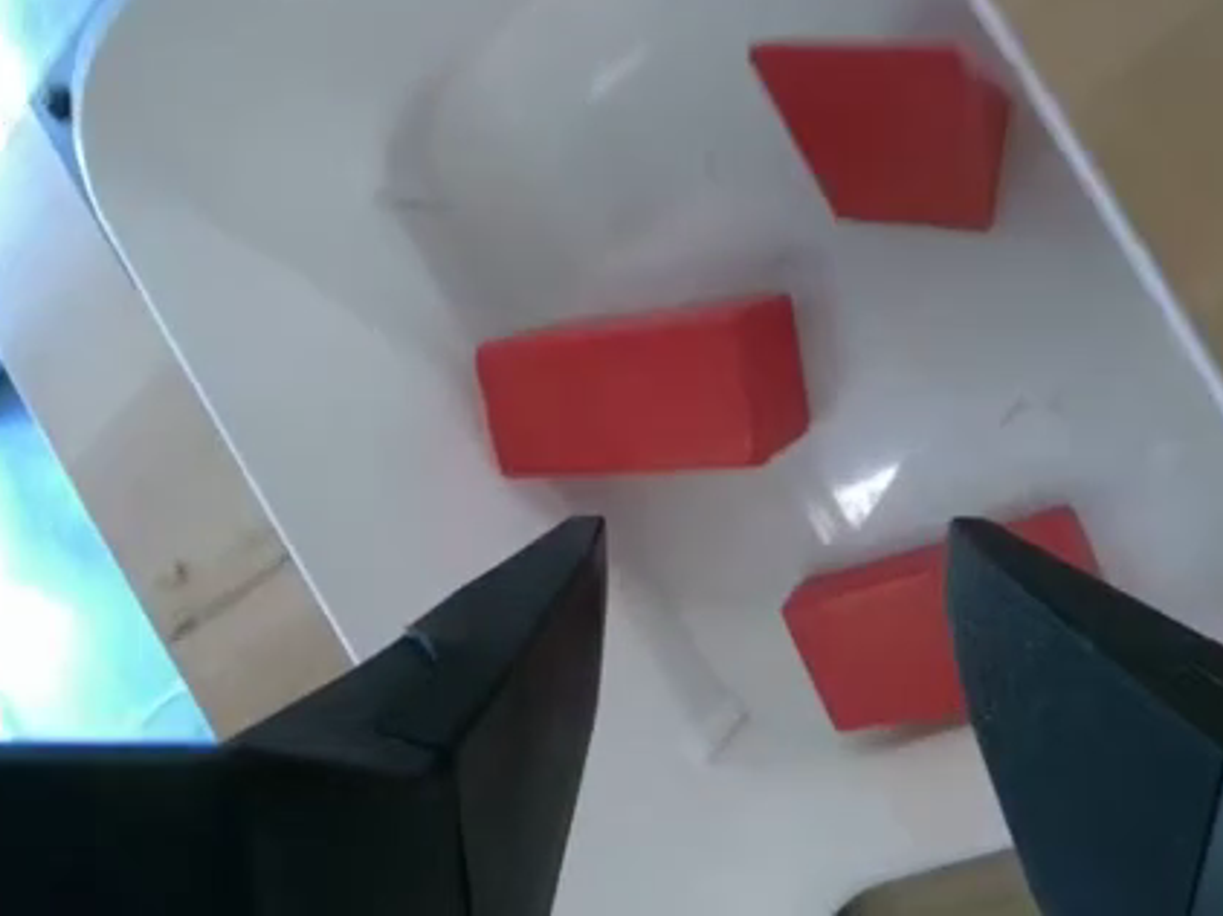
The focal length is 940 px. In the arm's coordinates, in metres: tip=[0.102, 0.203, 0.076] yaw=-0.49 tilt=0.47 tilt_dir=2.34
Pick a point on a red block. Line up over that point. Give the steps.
Red block: at (644, 392)
Where the gripper would land: (953, 411)
Error right in the image: about -0.052 m
Error up in the image: about 0.005 m
Image right, in the arm's axes = (cos(yaw), sin(yaw)) = (cos(-0.49), sin(-0.49)) = (0.882, -0.471)
Image up, in the arm's axes = (-sin(yaw), cos(yaw)) = (0.471, 0.882)
Move = error right * image right + error up * image up = -0.052 * (0.882, -0.471) + 0.005 * (0.471, 0.882) = (-0.044, 0.029) m
Goal = tip + move = (0.102, 0.203) + (-0.044, 0.029) = (0.058, 0.232) m
Length of the move = sqrt((-0.044)^2 + 0.029^2) = 0.053 m
Lined up already (within 0.02 m)? 0.053 >= 0.02, so no
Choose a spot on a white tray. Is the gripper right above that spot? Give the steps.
White tray: at (430, 149)
Where the gripper would land: (953, 411)
Error right in the image: about -0.126 m
Error up in the image: about 0.054 m
Image right, in the arm's axes = (cos(yaw), sin(yaw)) = (cos(-0.49), sin(-0.49)) = (0.882, -0.471)
Image up, in the arm's axes = (-sin(yaw), cos(yaw)) = (0.471, 0.882)
Move = error right * image right + error up * image up = -0.126 * (0.882, -0.471) + 0.054 * (0.471, 0.882) = (-0.086, 0.107) m
Goal = tip + move = (0.102, 0.203) + (-0.086, 0.107) = (0.016, 0.310) m
Length of the move = sqrt((-0.086)^2 + 0.107^2) = 0.137 m
Lined up (within 0.02 m)? 0.137 >= 0.02, so no
